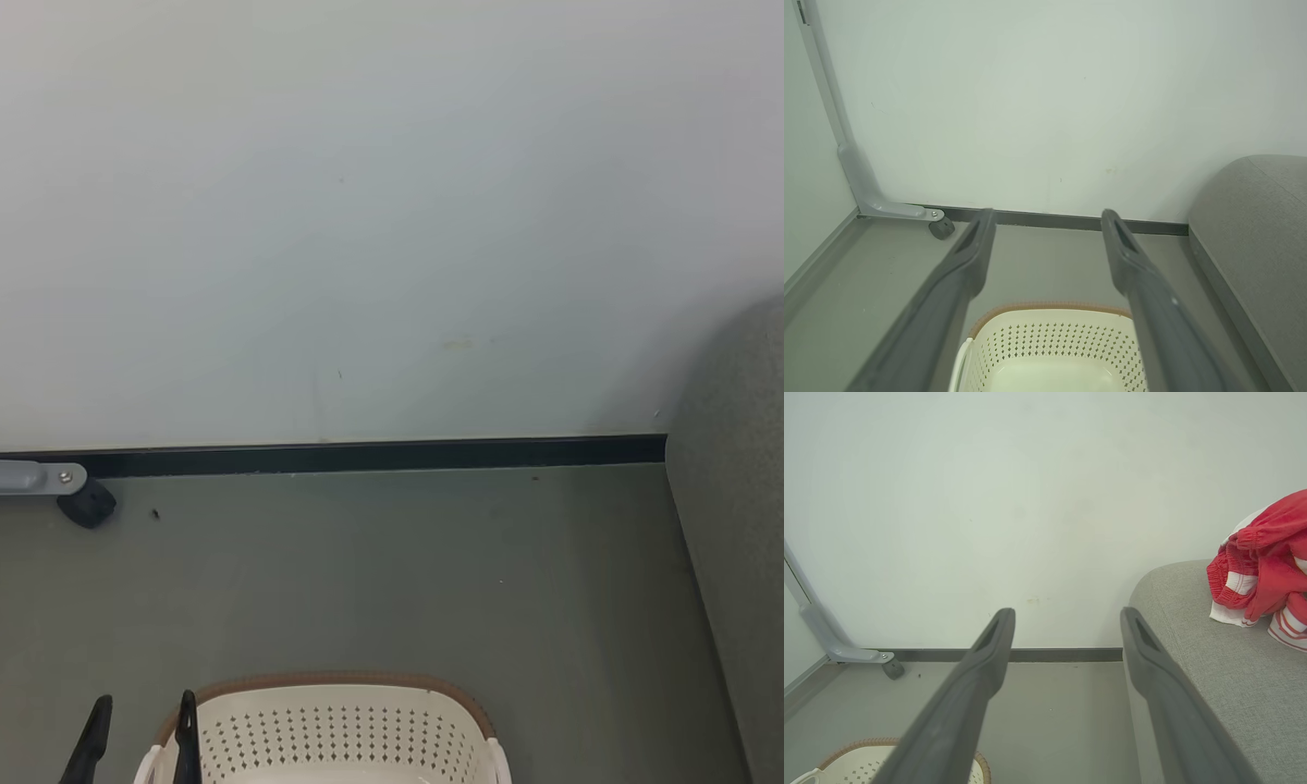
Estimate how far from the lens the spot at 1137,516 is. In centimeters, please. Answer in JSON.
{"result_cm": 56.0}
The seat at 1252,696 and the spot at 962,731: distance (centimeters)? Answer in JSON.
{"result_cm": 27.4}
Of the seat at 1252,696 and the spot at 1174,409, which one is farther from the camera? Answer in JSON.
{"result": "spot at 1174,409"}
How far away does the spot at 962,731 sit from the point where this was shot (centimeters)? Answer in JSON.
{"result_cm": 6.9}
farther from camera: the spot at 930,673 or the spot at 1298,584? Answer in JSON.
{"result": "spot at 930,673"}
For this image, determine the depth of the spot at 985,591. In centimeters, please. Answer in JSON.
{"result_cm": 72.1}
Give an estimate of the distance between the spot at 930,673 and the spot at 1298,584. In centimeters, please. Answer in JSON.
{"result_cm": 88.1}
